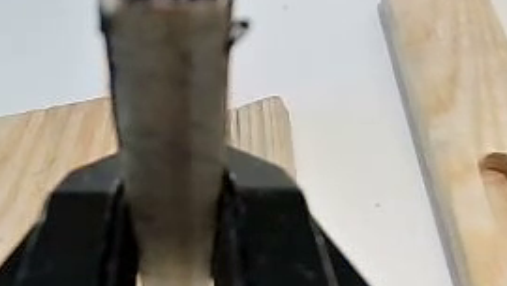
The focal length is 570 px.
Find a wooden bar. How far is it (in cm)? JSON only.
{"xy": [164, 19], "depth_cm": 5.4}
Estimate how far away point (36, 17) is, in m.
0.347
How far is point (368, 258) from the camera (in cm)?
19.8
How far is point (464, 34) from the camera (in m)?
0.212
